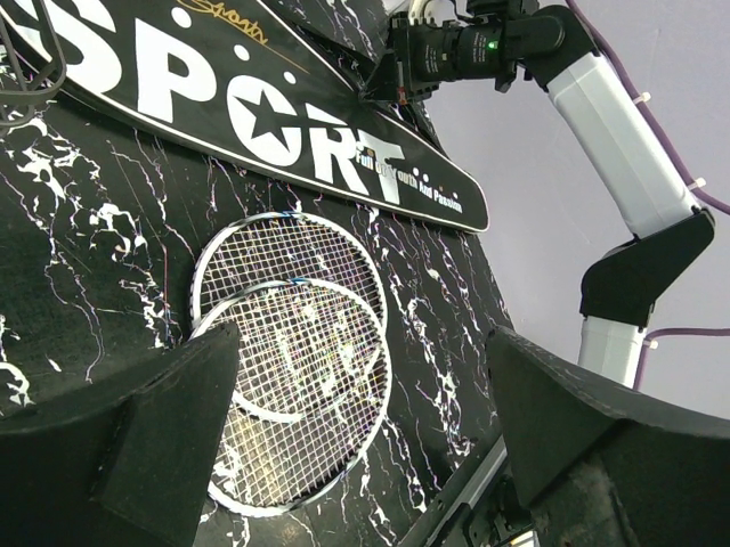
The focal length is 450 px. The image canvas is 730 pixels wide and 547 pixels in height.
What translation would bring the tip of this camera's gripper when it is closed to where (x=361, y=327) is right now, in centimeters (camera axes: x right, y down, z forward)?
(-0.4, 3.6, 34.1)

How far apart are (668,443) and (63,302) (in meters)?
0.340

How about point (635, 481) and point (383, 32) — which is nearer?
point (635, 481)

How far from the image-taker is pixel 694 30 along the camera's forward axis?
0.602 metres

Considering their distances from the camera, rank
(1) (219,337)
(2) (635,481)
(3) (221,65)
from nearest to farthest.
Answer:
(2) (635,481) < (1) (219,337) < (3) (221,65)

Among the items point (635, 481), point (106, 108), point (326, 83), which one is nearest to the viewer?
point (635, 481)

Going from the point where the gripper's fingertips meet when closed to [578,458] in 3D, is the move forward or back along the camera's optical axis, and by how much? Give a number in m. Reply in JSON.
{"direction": "back", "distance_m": 0.062}

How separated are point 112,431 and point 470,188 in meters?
0.770

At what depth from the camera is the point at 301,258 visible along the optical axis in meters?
0.460

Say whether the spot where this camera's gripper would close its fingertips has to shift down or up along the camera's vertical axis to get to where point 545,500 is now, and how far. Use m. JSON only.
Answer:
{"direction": "down", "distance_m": 0.032}

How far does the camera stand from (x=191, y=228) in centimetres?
38.0

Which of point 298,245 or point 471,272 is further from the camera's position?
point 471,272

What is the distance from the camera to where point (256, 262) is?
1.366 feet

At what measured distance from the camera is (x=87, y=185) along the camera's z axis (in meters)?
0.328

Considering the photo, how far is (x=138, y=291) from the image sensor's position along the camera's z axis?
1.095ft

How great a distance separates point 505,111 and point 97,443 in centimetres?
81.9

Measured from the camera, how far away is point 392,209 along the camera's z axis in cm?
59.1

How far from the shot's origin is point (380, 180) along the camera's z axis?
0.586 meters

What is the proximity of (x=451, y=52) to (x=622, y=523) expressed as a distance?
514mm

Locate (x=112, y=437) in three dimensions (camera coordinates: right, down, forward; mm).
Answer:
(-41, 26, 71)

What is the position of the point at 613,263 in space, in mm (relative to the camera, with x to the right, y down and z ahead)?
(237, -13, 425)

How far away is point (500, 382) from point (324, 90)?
50.7 centimetres

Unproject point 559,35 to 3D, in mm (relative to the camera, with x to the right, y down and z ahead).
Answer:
(182, -229, 417)

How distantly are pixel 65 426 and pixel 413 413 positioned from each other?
0.491m

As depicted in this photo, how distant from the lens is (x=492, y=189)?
0.818 meters

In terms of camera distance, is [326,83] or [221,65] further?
[326,83]

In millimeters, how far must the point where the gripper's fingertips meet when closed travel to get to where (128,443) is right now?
83
